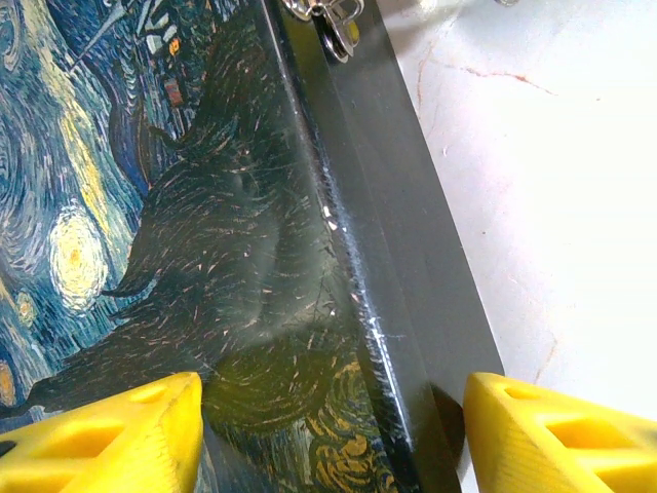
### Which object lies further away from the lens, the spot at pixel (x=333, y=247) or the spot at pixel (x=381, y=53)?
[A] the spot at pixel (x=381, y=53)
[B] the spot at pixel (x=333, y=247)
A

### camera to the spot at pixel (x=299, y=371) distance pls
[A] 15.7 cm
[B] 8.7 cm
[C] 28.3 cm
B

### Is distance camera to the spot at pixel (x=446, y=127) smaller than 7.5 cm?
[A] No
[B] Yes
A

